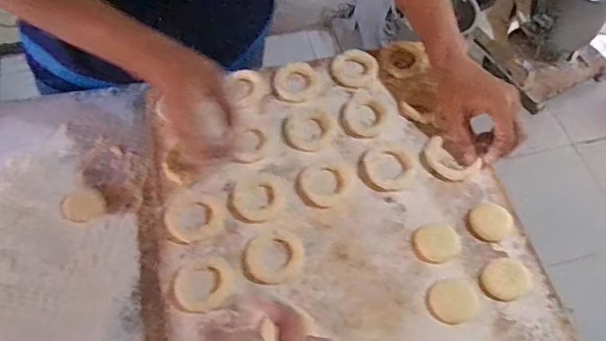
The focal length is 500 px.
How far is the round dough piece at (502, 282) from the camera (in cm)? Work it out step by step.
Edges: (479, 279), (532, 279)
Physical size: about 5.9 cm
Size in pixels = 532 - 479 = 53 px
Distance from the camera = focal length * physical size / size in pixels = 500 * 5.9 / 53 = 55.7 cm
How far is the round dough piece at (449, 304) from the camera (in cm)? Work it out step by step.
Edges: (425, 301), (479, 301)
Physical size: about 5.9 cm
Size in pixels = 479 - 425 = 54 px
Distance from the camera = focal length * physical size / size in pixels = 500 * 5.9 / 54 = 54.6 cm
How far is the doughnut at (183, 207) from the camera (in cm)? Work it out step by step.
Edges: (163, 216), (224, 216)
Physical size: about 7.2 cm
Size in pixels = 224 - 163 = 61 px
Distance from the camera = focal length * physical size / size in pixels = 500 * 7.2 / 61 = 59.0 cm
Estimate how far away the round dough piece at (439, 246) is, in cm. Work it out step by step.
Edges: (411, 243), (462, 243)
Physical size: about 5.8 cm
Size in pixels = 462 - 411 = 51 px
Distance from the camera = focal length * physical size / size in pixels = 500 * 5.8 / 51 = 56.9 cm
